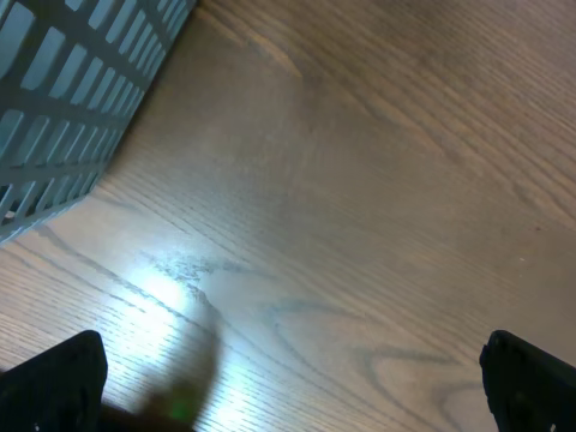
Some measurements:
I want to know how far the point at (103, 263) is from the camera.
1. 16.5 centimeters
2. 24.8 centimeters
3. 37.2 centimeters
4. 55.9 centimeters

3

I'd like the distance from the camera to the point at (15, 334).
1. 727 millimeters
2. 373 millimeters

2

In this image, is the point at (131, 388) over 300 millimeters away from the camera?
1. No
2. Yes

2

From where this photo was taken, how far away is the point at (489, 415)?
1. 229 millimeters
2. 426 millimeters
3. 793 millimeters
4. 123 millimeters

2

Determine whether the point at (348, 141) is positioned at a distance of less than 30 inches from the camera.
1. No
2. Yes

2

